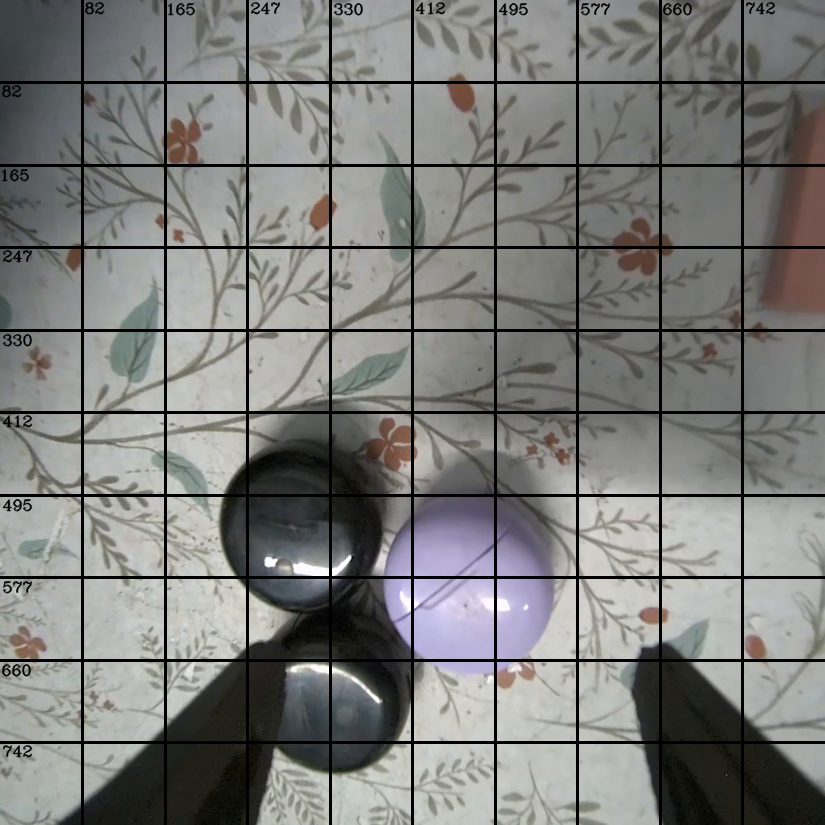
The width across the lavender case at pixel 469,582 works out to 4.8 centimetres.
